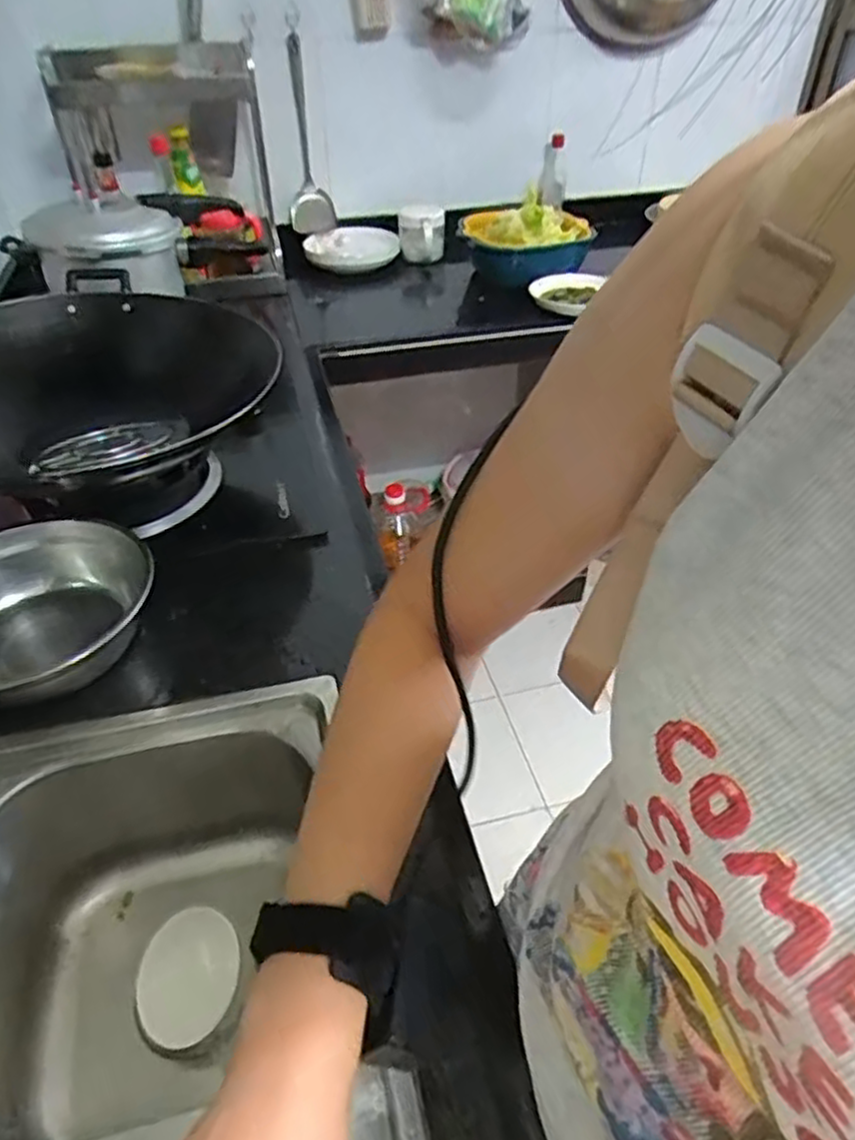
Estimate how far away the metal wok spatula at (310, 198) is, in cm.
137.4
